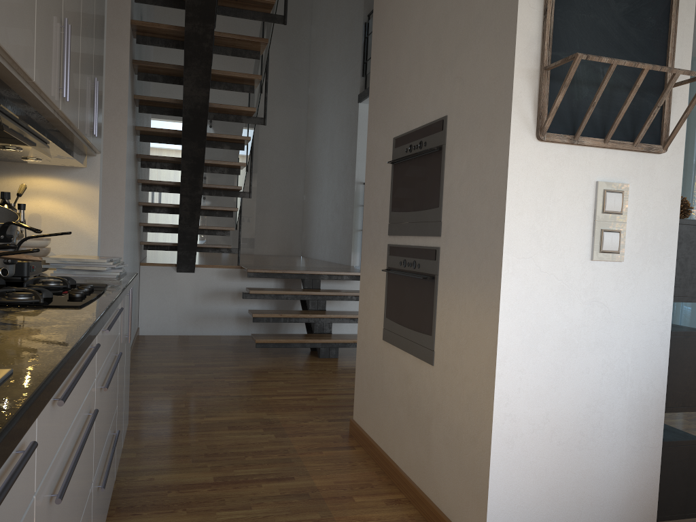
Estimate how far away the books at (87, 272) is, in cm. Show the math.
Opposite edges: (52, 272), (124, 272)
True size ≈ 31.5 cm
Size in the image = 124 - 52 = 72 px
Focal length ≈ 600 px
Depth = focal length · true size / size in the image = 600 · 31.5 / 72 = 262.5 cm
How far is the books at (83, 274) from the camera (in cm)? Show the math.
Opposite edges: (52, 273), (121, 275)
True size ≈ 30.4 cm
Size in the image = √((121 - 52)² + (275 - 273)²) = 69 px
Depth = focal length · true size / size in the image = 600 · 30.4 / 69 = 264.3 cm
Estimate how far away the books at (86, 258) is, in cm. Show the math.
Opposite edges: (42, 258), (121, 260)
True size ≈ 34.2 cm
Size in the image = √((121 - 42)² + (260 - 258)²) = 79 px
Depth = focal length · true size / size in the image = 600 · 34.2 / 79 = 259.7 cm
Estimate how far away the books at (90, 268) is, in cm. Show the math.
Opposite edges: (57, 270), (123, 268)
True size ≈ 29.3 cm
Size in the image = √((123 - 57)² + (270 - 268)²) = 66 px
Depth = focal length · true size / size in the image = 600 · 29.3 / 66 = 266.4 cm
